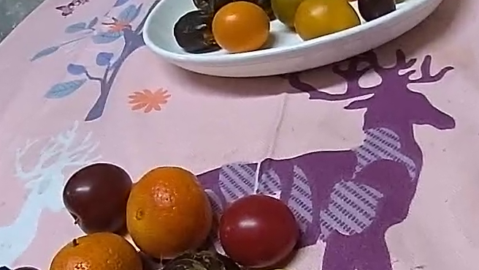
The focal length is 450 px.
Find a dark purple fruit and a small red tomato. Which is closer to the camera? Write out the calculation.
Dark purple fruit: pixel (98, 189), depth ≈ 22.7 cm
Small red tomato: pixel (256, 228), depth ≈ 17.8 cm
Comparison: 17.8 < 22.7
Closer: small red tomato
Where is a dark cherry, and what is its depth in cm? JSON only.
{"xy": [374, 1], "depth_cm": 24.8}
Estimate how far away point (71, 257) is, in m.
0.192
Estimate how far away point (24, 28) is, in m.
0.636
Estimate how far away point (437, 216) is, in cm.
16.9
